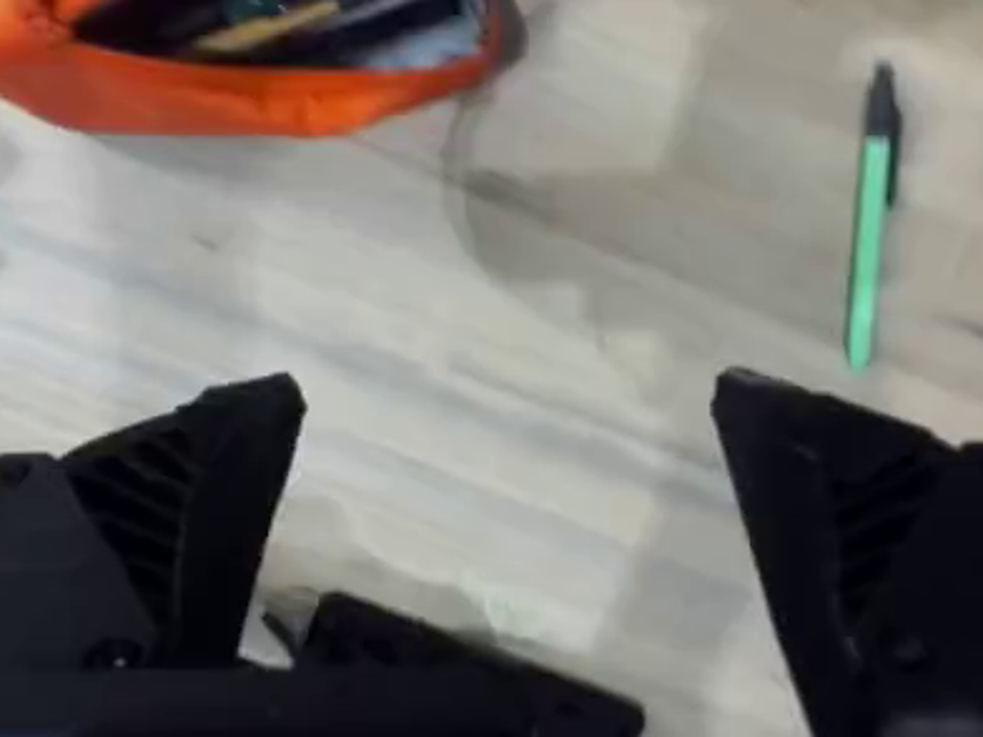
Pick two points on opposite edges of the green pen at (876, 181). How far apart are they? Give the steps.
True size ≈ 14.2 cm
Edge pixels: (857, 370), (889, 66)
Apparent size = √((889 − 857)² + (370 − 66)²) = 306 px
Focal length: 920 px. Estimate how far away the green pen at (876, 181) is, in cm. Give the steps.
Depth = focal length × true size ÷ apparent size = 920 × 14.2 ÷ 306 = 42.7 cm
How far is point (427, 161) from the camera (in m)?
0.44
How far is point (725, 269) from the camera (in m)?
0.44
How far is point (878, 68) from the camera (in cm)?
40.5
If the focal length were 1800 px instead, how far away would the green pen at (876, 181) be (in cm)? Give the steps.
Depth = focal length × true size ÷ apparent size = 1800 × 14.2 ÷ 306 = 83.5 cm
